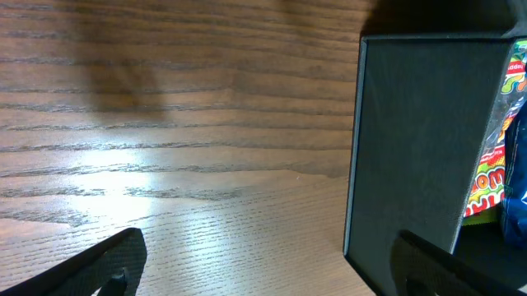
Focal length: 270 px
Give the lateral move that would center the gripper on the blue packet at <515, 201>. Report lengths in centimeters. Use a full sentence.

The off-center distance of the blue packet at <515, 201> from the gripper centerline is 22.0 cm to the right.

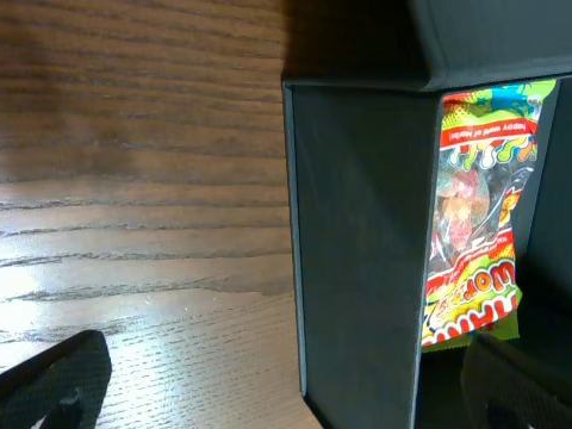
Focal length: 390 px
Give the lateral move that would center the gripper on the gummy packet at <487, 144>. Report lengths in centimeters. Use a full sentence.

The off-center distance of the gummy packet at <487, 144> from the gripper centerline is 10.5 cm to the right.

